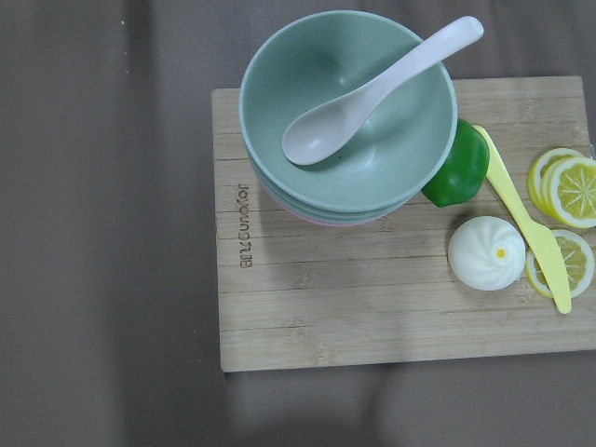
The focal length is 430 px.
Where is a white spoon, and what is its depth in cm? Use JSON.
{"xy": [318, 134], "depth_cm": 30.7}
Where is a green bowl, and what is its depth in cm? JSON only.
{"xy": [326, 53], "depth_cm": 30.4}
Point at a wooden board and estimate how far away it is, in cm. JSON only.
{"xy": [367, 293], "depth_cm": 36.2}
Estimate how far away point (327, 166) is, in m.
0.314
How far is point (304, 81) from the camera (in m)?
0.313
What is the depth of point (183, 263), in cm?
36.9
